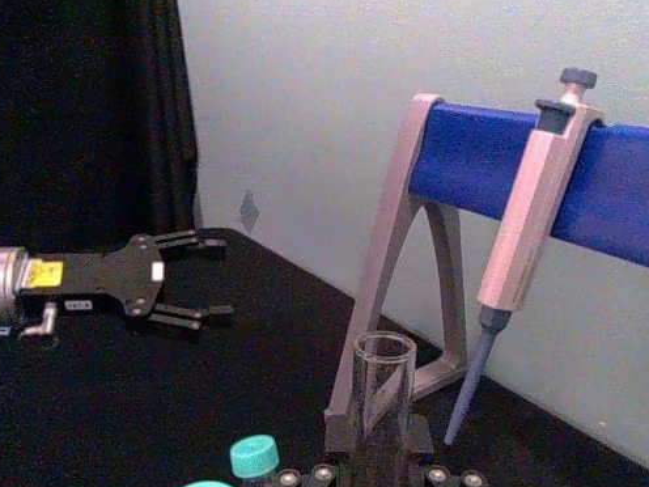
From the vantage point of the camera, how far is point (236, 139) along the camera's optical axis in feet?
2.846

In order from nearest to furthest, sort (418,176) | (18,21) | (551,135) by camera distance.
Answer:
(551,135)
(418,176)
(18,21)

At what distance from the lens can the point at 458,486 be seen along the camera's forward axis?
127 millimetres

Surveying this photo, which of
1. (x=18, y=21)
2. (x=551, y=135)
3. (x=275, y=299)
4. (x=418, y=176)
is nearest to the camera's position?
(x=551, y=135)

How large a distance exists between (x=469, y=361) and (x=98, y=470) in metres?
0.349

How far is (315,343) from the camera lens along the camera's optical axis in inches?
22.35

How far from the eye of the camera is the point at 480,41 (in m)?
0.453

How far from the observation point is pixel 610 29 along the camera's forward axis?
361 mm

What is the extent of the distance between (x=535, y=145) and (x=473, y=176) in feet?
0.240

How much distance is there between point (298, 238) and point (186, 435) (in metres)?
0.391

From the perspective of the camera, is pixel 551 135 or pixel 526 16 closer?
pixel 551 135

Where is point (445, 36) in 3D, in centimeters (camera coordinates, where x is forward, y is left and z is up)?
(48.3, -11.3, 19.4)

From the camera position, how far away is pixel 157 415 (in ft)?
1.487

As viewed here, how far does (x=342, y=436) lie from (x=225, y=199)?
83.6 cm

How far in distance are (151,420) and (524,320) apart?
1.136 feet

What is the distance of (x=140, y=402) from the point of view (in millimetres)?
472

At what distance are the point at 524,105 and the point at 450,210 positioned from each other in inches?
4.30

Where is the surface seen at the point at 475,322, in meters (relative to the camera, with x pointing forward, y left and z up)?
(0.513, -0.154, -0.081)

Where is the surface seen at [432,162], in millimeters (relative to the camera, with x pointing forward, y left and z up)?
(370, -78, 58)

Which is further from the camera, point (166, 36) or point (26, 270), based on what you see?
point (166, 36)

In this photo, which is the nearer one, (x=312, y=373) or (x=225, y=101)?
(x=312, y=373)

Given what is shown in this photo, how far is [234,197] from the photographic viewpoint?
0.917 meters

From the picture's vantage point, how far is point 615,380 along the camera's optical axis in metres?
0.403
